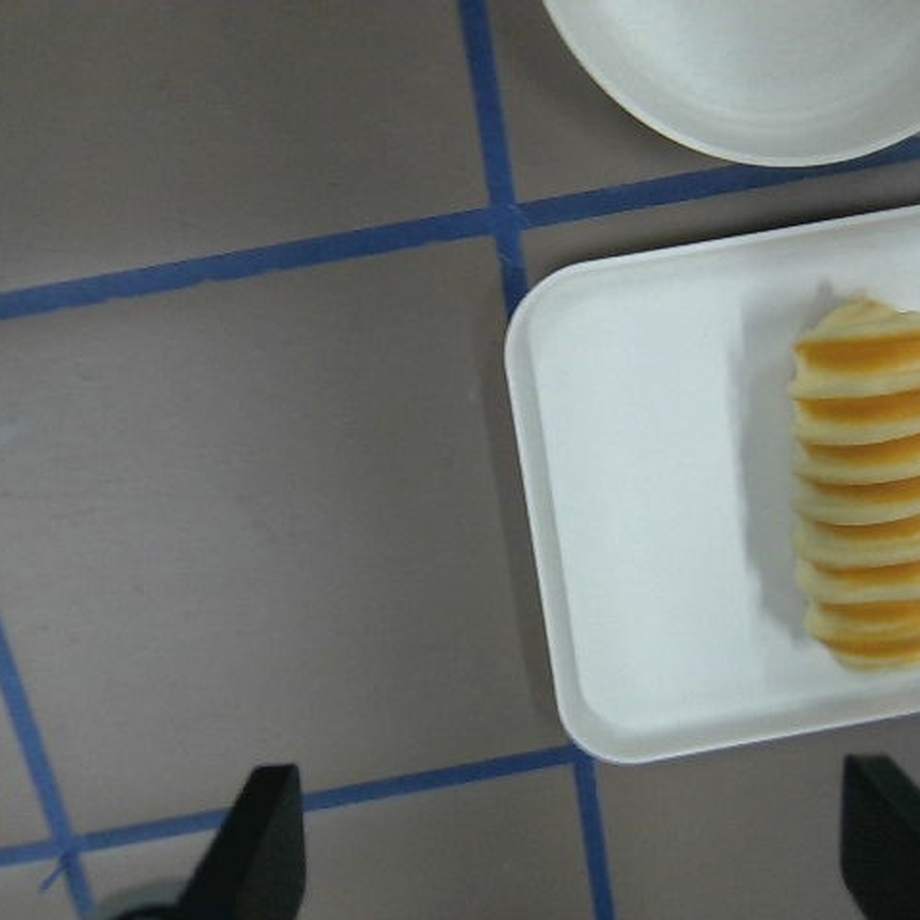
Q1. Which direction, left or right, aligns the end effector with the plate at pixel (646, 359)?
A1. right

Q2. I need the approach-axis distance from the fingertips to the plate at pixel (646, 359). Roughly is fine.
A2. 0.21 m

Q3. To aim the TCP right at the plate at pixel (646, 359), is that up or down in the image?
A3. up

